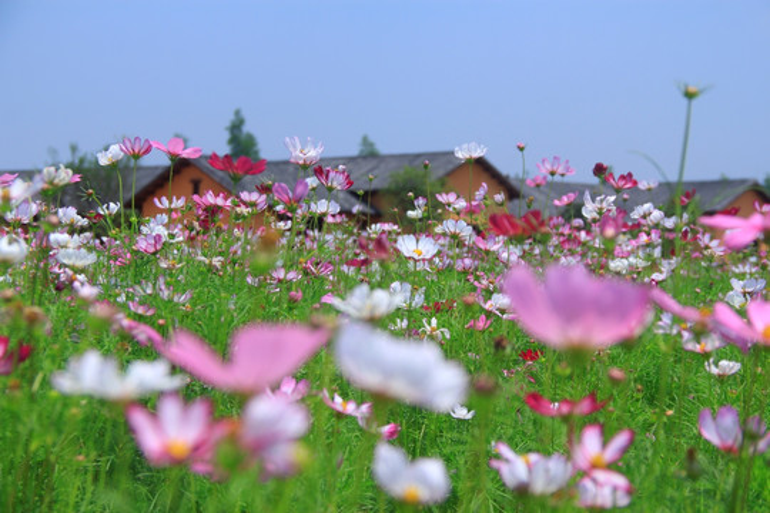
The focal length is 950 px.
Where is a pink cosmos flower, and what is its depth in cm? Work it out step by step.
Position in the image: (247, 355)
Opposite edges: (171, 362), (325, 342)
Apparent size = √((325 - 171)² + (362 - 342)²) = 155 px
Real size ≈ 7.4 cm
Depth = focal length · real size / apparent size = 950 · 7.4 / 155 = 45.4 cm
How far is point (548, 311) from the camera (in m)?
0.459
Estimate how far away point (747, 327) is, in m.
0.471
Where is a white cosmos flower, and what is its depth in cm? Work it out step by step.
Position in the image: (113, 379)
Opposite edges: (52, 376), (187, 379)
Apparent size = √((187 - 52)² + (379 - 376)²) = 135 px
Real size ≈ 6.6 cm
Depth = focal length · real size / apparent size = 950 · 6.6 / 135 = 46.4 cm
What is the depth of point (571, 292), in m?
0.458
